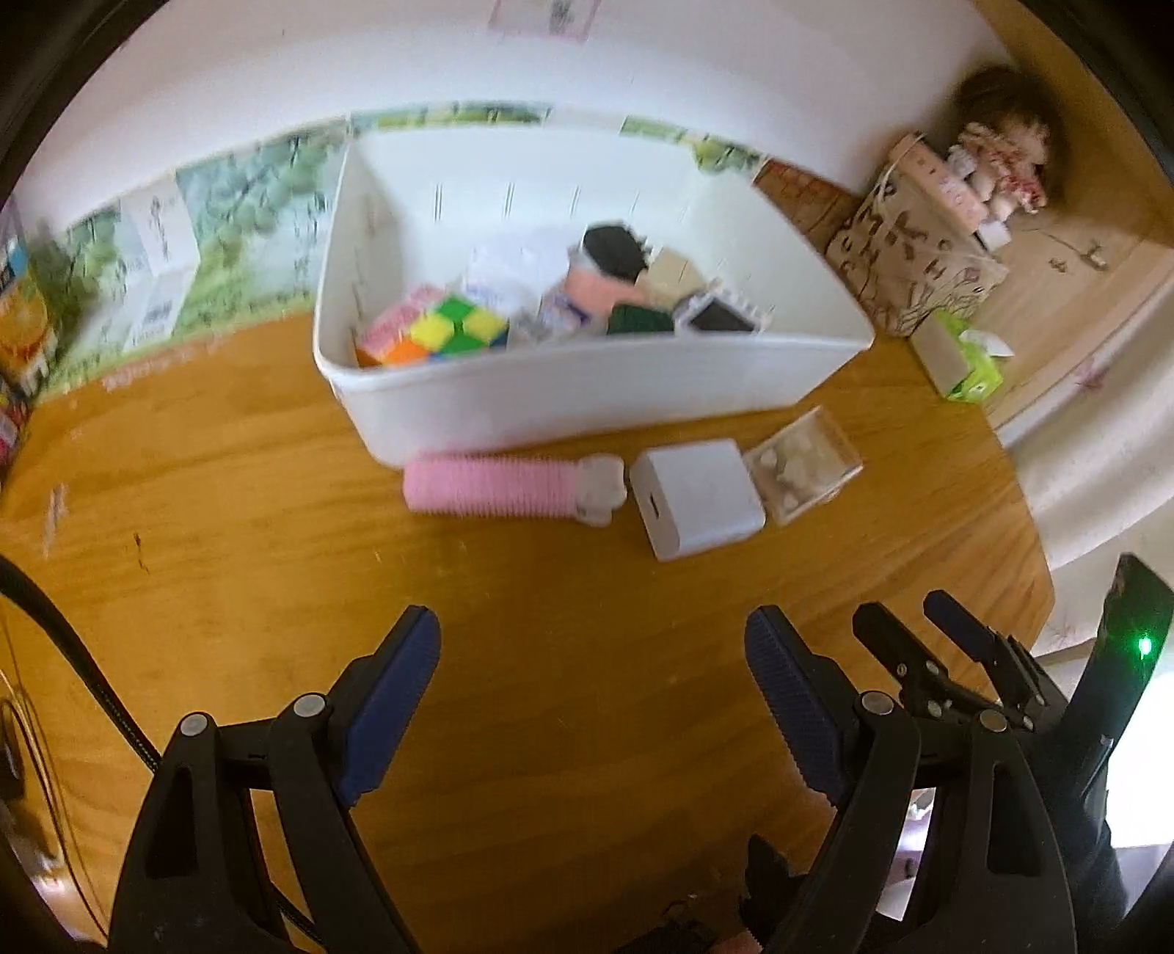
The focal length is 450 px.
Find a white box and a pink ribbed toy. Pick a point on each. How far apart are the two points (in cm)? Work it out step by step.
White box: at (697, 500), depth ≈ 21.6 cm
Pink ribbed toy: at (505, 487), depth ≈ 20.4 cm
Offset in the image plane ≈ 9.1 cm
Depth offset = 21.6 - 20.4 = 1.2 cm
Total distance = √(offset in the image plane² + depth offset²) = √(9.1² + 1.2²) = 9.2 cm
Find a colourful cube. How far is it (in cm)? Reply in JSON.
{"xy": [439, 335], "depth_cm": 19.0}
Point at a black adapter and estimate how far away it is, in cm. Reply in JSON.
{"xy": [613, 250], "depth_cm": 30.2}
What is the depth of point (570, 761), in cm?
17.8
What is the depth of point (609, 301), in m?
0.27
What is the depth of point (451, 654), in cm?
18.7
